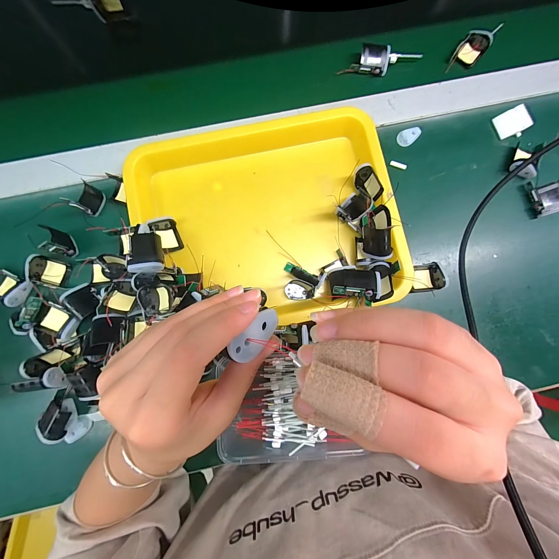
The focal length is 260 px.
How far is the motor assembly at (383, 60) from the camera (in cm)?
37.5
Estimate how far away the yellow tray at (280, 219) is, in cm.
33.4
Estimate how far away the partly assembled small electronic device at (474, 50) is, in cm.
38.2
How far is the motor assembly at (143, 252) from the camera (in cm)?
30.3
